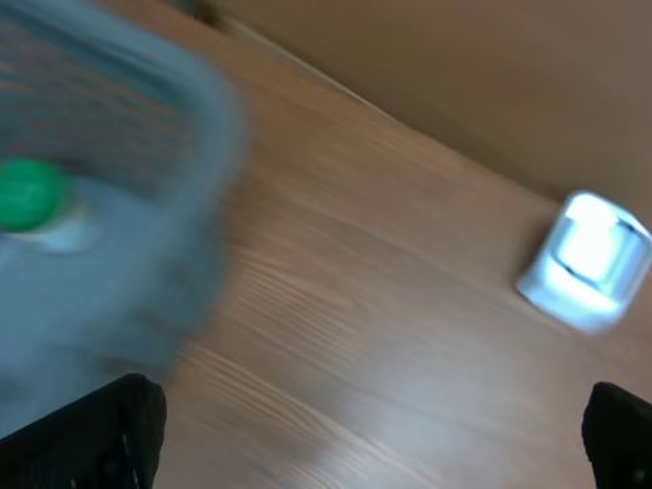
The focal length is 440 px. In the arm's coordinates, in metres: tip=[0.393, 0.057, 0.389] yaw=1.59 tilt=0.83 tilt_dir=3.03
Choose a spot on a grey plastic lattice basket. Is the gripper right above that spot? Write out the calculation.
Grey plastic lattice basket: at (71, 90)
Where the gripper would land: (311, 411)
Error right in the picture ≈ -0.205 m
Error up in the picture ≈ 0.229 m
Picture right, in the arm's axes = (cos(yaw), sin(yaw)) = (cos(1.59), sin(1.59)) = (-0.019, 1.000)
Picture up, in the arm's axes = (-sin(yaw), cos(yaw)) = (-1.000, -0.019)
Move = error right * picture right + error up * picture up = -0.205 * (-0.019, 1.000) + 0.229 * (-1.000, -0.019) = (-0.225, -0.209) m
New position = tip + move = (0.393, 0.057) + (-0.225, -0.209) = (0.168, -0.152) m
Distance to move = sqrt((-0.225)^2 + (-0.209)^2) = 0.307 m
Lined up (within 0.02 m)? 0.307 >= 0.02, so no
